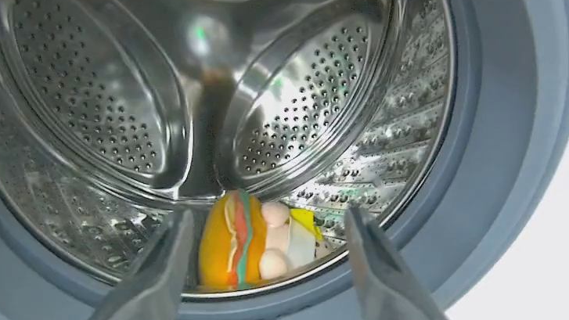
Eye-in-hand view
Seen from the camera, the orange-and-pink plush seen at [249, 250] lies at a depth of 387 mm.
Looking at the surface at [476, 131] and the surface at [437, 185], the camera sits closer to the surface at [476, 131].
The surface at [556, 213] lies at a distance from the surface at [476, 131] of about 77 mm.
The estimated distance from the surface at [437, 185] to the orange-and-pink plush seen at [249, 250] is 200 mm.
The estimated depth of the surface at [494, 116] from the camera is 220 mm.
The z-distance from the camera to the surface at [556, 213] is 241 mm.
